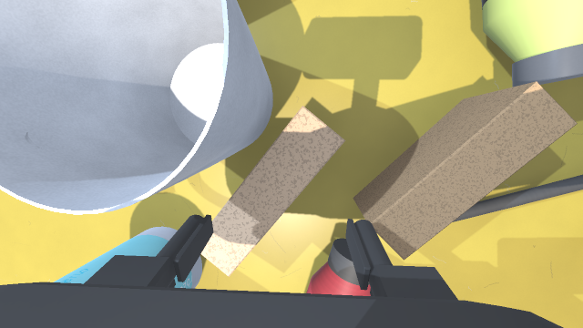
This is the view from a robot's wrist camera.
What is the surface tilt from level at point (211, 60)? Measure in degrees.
0°.
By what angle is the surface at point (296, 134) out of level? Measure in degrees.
0°.
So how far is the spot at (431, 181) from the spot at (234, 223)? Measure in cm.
10.9cm.
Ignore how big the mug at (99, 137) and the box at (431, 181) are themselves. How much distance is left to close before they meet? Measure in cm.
7.6cm.
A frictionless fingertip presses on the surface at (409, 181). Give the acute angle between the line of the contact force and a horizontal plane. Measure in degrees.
0°.
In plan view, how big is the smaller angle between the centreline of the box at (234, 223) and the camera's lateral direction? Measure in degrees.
51°.
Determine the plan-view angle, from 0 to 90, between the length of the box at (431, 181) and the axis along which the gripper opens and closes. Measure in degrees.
46°.
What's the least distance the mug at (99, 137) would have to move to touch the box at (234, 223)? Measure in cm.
1.2cm.
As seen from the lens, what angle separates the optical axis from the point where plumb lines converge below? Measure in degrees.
10°.
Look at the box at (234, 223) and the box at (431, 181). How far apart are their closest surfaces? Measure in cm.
3.5cm.
